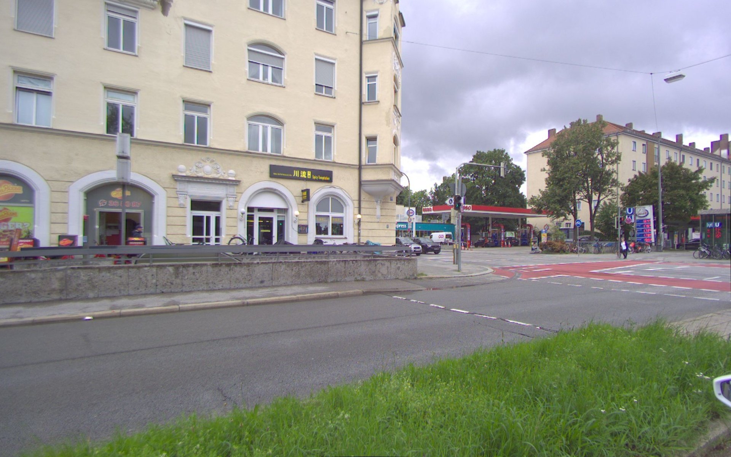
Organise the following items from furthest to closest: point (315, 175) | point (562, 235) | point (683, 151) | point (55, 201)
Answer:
point (683, 151) → point (562, 235) → point (315, 175) → point (55, 201)

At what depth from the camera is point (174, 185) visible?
17.0 meters

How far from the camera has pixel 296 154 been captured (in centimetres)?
1986

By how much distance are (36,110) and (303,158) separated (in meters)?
11.0

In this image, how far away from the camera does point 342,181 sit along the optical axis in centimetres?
2127

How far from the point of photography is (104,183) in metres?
15.9

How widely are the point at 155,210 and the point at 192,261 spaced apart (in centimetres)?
852

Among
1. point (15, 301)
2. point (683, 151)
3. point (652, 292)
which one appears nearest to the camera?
point (15, 301)

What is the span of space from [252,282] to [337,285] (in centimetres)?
237

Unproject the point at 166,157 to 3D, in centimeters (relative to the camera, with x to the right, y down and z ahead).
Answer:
(-904, -319, 1683)

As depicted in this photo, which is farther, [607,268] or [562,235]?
[562,235]

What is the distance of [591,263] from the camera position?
2006cm

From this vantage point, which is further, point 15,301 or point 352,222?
point 352,222

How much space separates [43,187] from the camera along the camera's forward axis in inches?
575

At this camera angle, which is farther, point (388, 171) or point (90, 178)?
point (388, 171)

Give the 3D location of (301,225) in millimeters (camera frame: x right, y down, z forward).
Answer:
(-3569, -299, 19972)

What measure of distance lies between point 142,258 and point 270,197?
1021 cm

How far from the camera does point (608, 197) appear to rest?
170 feet

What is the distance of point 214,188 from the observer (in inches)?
703

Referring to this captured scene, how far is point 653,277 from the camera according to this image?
13719mm

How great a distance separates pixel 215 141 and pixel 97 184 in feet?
16.8

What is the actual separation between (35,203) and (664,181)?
56734 mm

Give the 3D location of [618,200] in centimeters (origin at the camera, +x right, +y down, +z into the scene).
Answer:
(3252, -388, 4872)
